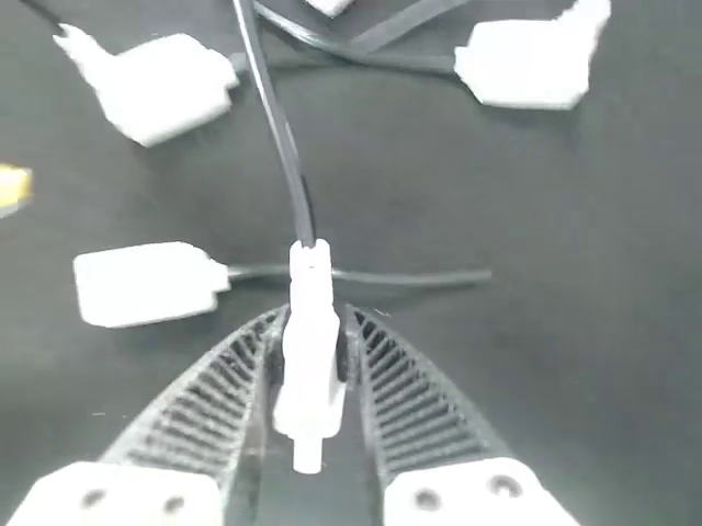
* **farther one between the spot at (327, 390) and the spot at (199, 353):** the spot at (199, 353)
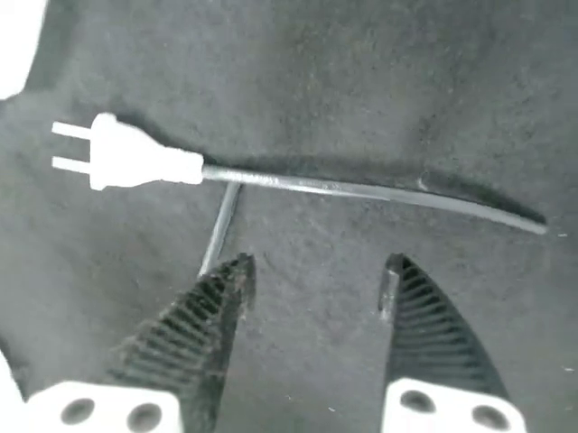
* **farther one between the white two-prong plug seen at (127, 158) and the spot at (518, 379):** the spot at (518, 379)
